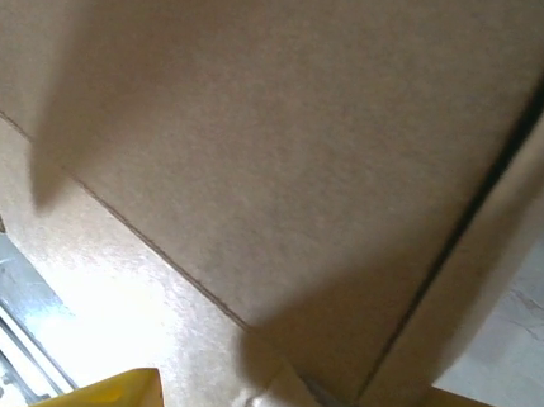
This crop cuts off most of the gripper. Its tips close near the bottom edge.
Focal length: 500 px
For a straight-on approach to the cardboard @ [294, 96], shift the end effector 0.6cm to the right and 5.7cm up.
